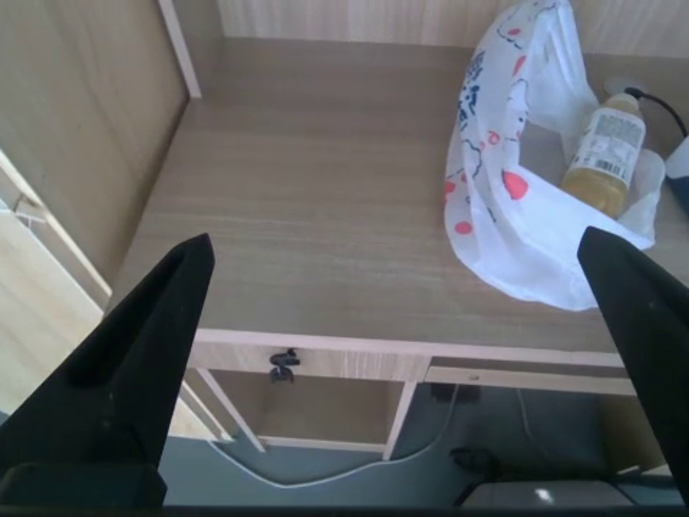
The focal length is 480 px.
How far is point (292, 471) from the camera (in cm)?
105.0
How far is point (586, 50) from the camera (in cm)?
69.3
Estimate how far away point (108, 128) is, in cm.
46.9
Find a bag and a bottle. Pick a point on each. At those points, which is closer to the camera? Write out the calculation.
Bag: at (517, 221), depth ≈ 42.6 cm
Bottle: at (597, 178), depth ≈ 48.0 cm
Depths: 42.6 < 48.0
Closer: bag
